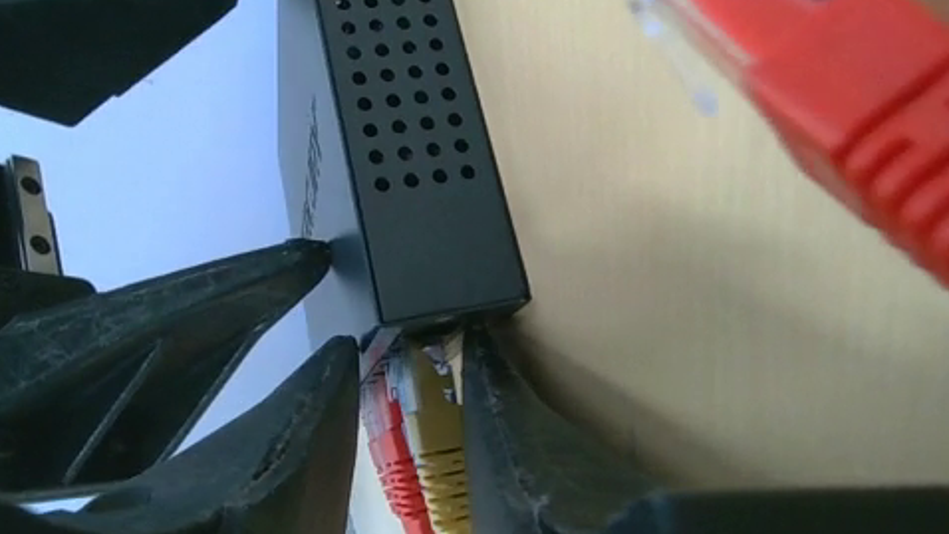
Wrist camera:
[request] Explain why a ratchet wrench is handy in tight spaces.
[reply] It can turn a fastener with short back-and-forth swings without being lifted off and repositioned.
[request] how far from the switch at (390,66) are the gripper tips right now
Measure in cm.
[reply] 5.3
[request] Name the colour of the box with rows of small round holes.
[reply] Black or dark grey
[request] Do I correct left or right to get aligned with the loose red plug at (813,24)?
[reply] right
[request] distance gripper fingertips→the yellow plug at (433,437)? Measure in cm.
[reply] 1.7
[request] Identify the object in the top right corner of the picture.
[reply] A red network cable plug
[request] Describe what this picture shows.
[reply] Dark gripper fingers are around red and yellow network cables at the end of a dark metal box with vent holes, with another red plug nearby on a light wood-like surface.
